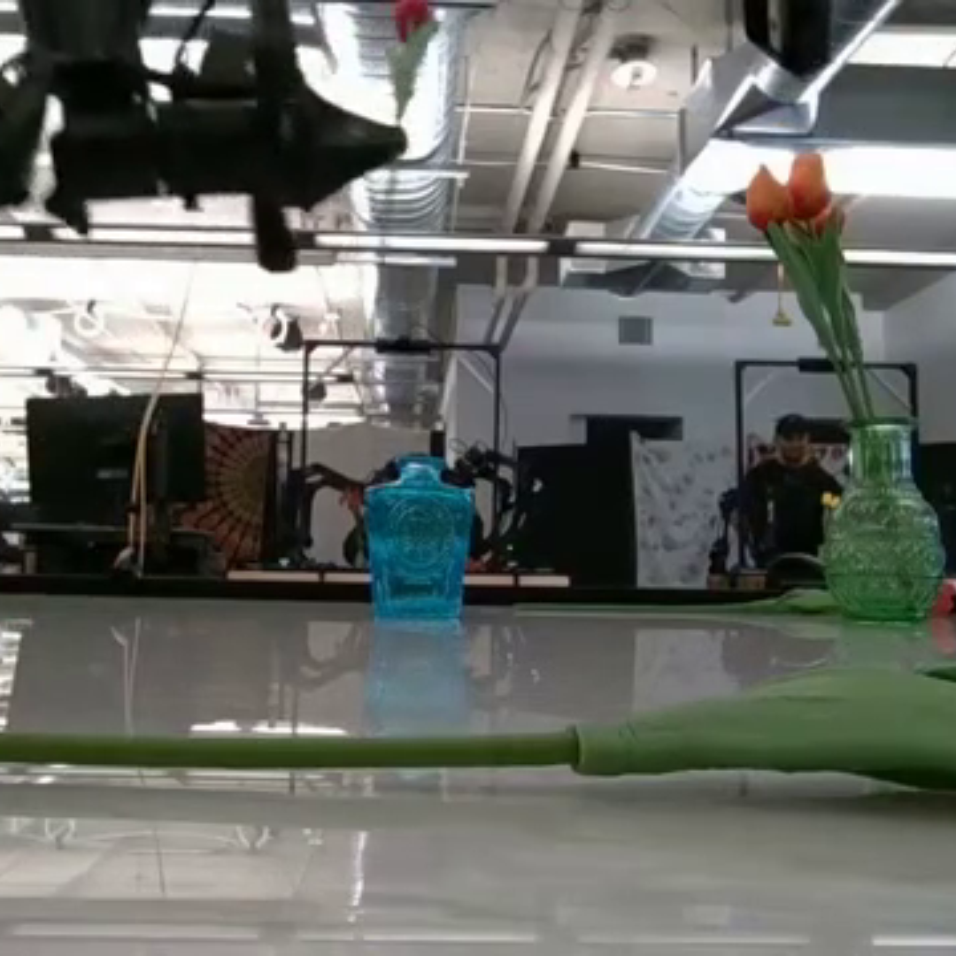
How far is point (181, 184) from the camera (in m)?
0.521
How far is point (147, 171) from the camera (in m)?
0.509
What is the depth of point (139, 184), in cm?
51.4
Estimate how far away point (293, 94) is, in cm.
47.7
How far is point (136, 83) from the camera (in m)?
0.538
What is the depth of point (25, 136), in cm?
48.0
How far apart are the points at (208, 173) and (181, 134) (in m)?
0.026
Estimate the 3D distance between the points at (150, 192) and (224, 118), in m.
0.063
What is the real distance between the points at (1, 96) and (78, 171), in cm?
5.2
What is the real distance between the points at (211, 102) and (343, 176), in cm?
9.0
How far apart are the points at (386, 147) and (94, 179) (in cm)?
17.9
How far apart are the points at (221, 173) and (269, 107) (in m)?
0.058
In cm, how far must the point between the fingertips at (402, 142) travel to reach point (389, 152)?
1.4
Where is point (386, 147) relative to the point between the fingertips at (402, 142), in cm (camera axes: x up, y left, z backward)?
-0.8, 1.0, 1.3
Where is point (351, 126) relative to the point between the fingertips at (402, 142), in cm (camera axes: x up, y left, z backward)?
0.2, 3.1, 2.0
